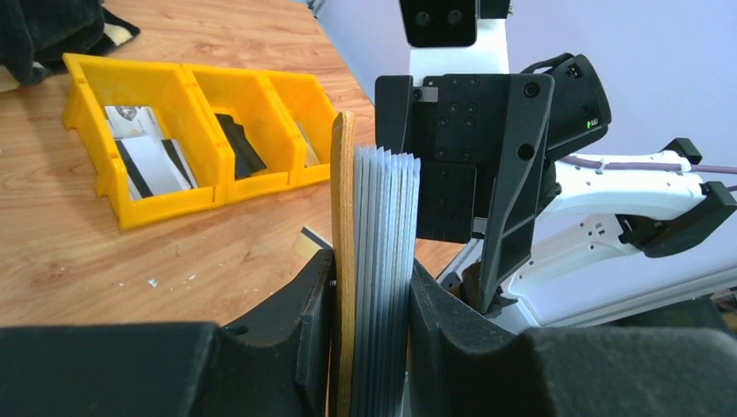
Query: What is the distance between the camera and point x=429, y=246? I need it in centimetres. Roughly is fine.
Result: About 78 centimetres from the camera.
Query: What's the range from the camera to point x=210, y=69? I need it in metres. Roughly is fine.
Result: It's 0.50 metres away.
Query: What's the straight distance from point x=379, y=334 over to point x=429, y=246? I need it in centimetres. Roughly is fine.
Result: Straight line: 69 centimetres.
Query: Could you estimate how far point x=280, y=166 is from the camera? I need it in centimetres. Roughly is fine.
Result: Approximately 56 centimetres.
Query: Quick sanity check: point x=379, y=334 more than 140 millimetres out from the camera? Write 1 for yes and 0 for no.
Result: 0
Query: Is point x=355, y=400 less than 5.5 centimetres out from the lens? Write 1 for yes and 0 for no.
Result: 0
